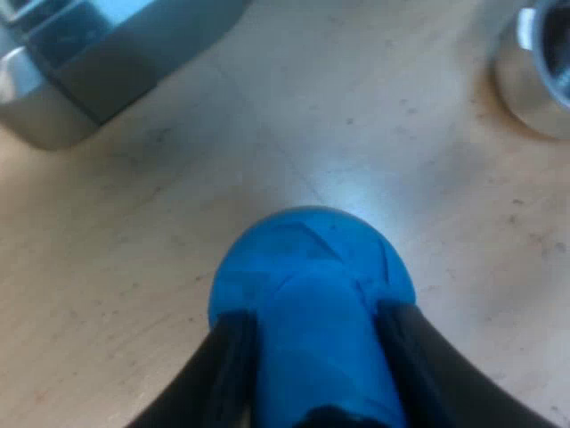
depth from camera for the blue tamper at x=312, y=294

10.6 cm

Check whether the distance from the camera to point x=217, y=61 exceeds 50 cm.

no

How much farther from the viewer is point x=510, y=233 than point x=405, y=279?

8.9 cm

Could you tell me how far apart the blue tamper at x=312, y=294 and point x=442, y=80 really are?

13.9 cm

Between point x=510, y=233 and point x=55, y=276, how far is it?

17.5 cm

How far off is point x=405, y=279 from point x=423, y=61?

11.6 cm

Give me the range from the camera to point x=55, y=276.

19.7 cm

